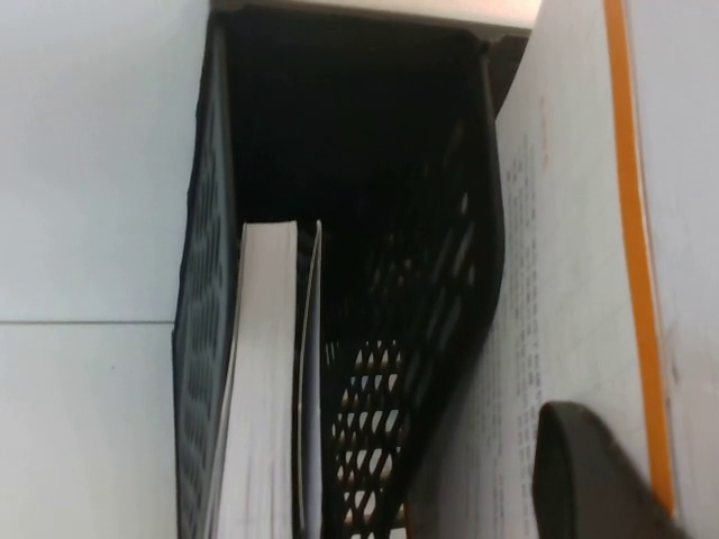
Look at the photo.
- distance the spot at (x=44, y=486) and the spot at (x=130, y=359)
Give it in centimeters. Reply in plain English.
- Somewhere around 9.0 centimetres.
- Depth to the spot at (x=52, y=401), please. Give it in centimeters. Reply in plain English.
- The depth is 42.3 centimetres.
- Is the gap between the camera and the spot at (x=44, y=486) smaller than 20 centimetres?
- No.
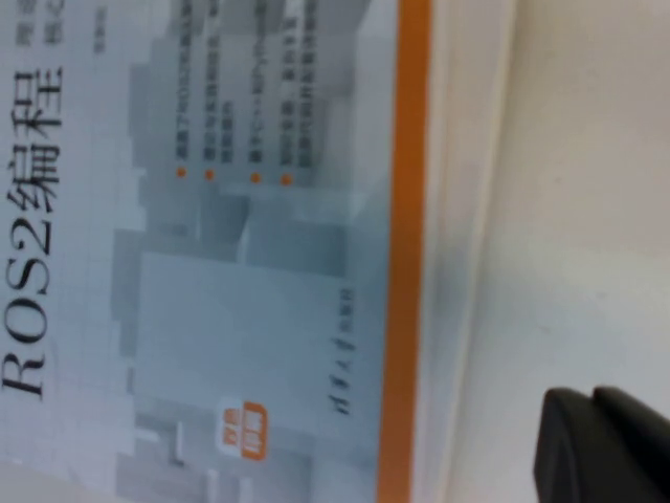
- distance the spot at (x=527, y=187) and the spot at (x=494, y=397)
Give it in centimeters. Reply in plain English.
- Somewhere around 6.3 centimetres.
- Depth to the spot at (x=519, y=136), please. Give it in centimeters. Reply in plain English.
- The depth is 18.9 centimetres.
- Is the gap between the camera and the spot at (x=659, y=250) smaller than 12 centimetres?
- No.
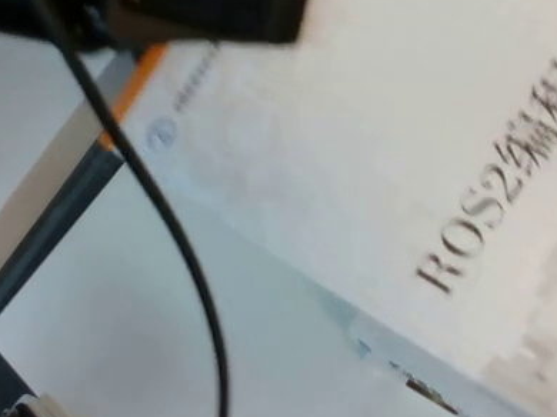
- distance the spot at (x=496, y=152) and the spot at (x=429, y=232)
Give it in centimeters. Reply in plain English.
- Somewhere around 3.9 centimetres.
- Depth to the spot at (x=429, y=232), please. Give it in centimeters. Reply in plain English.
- The depth is 32.3 centimetres.
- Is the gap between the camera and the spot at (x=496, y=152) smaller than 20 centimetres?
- No.
